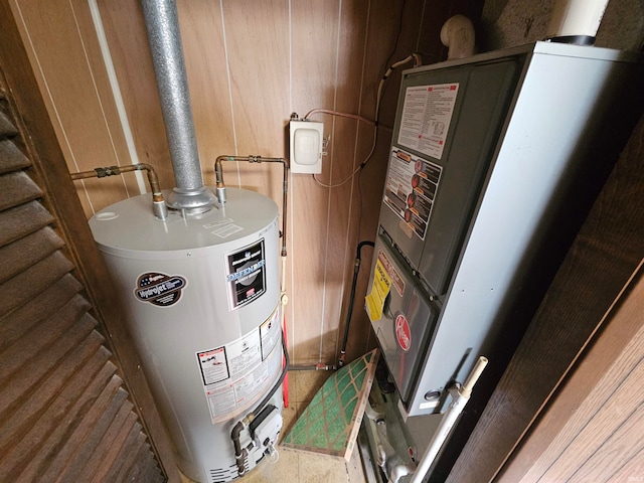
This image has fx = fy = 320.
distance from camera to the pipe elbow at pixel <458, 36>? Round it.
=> 83cm
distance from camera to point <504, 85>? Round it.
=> 55cm
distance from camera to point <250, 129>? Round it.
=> 110cm
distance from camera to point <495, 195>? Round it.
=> 58cm
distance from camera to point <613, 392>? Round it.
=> 62cm
